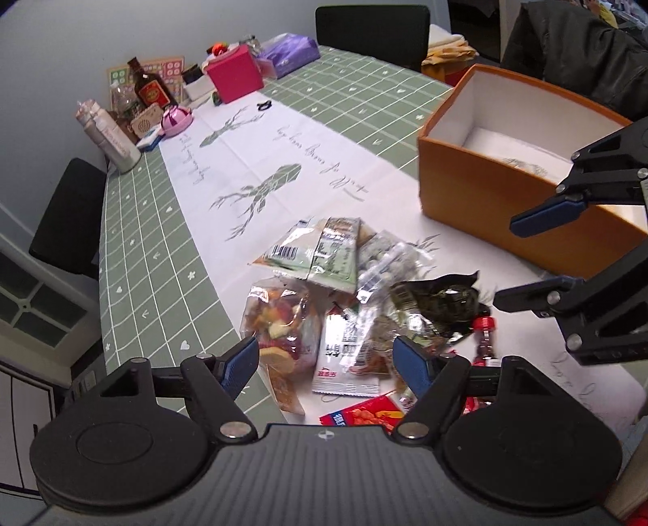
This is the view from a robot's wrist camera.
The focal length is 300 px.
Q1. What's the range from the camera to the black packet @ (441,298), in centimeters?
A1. 26

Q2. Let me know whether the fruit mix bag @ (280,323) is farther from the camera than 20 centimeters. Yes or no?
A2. Yes.

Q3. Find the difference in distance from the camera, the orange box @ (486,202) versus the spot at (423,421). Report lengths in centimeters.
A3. 20

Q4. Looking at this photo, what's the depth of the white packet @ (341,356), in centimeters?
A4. 29

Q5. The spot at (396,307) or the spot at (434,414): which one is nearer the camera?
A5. spot at (434,414)

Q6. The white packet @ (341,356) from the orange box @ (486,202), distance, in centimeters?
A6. 21

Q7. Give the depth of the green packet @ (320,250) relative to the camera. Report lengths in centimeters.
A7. 29

